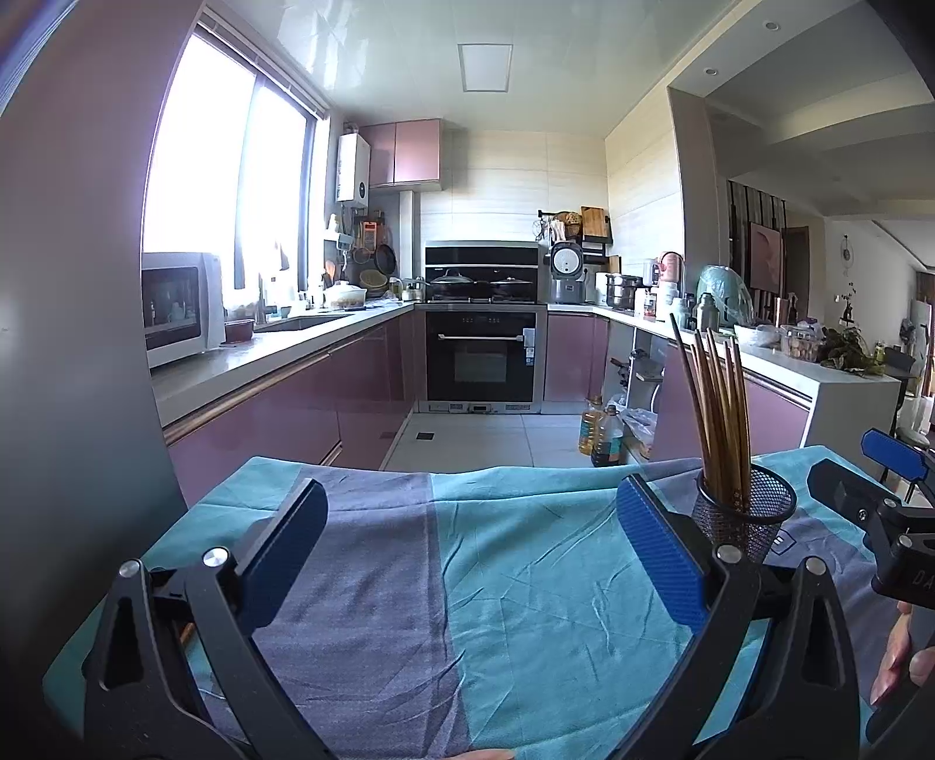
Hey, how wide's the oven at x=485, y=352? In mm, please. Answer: Best guess: 783 mm.
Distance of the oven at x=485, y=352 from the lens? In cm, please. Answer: Around 237.6 cm.
